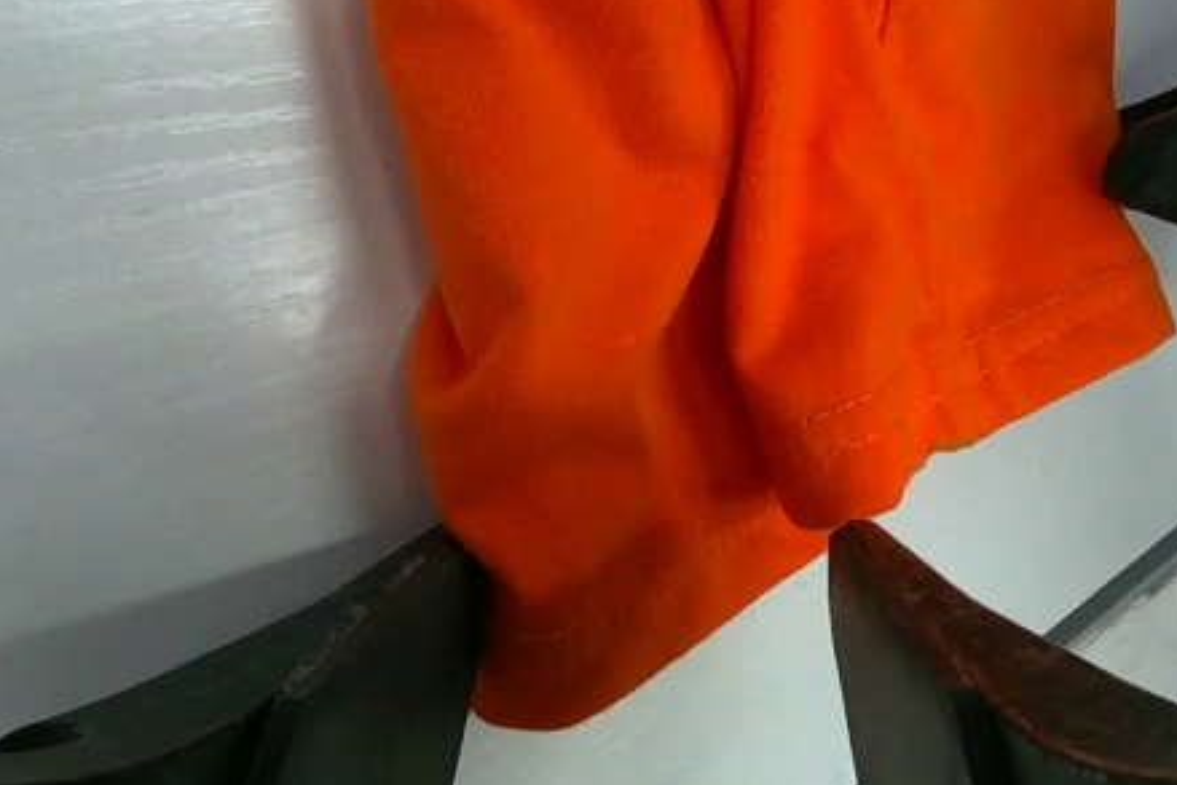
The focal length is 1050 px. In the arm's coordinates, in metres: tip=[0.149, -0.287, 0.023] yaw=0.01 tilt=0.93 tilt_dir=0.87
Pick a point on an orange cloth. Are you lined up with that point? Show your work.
Orange cloth: pixel (746, 44)
Spot straight below the gripper: (644, 541)
Gap right in the picture ≈ 0.018 m
Gap up in the picture ≈ 0.068 m
Picture right, in the arm's axes = (cos(yaw), sin(yaw)) = (cos(0.01), sin(0.01)) = (1.000, 0.010)
Picture up, in the arm's axes = (-sin(yaw), cos(yaw)) = (-0.010, 1.000)
Move = gap right × picture right + gap up × picture up = 0.018 × (1.000, 0.010) + 0.068 × (-0.010, 1.000) = (0.017, 0.068) m
Goal = tip + move = (0.149, -0.287) + (0.017, 0.068) = (0.166, -0.219) m
Length of the move = √(0.017² + 0.068²) = 0.070 m
Lined up (within 0.02 m)? 0.070 ≥ 0.02, so no
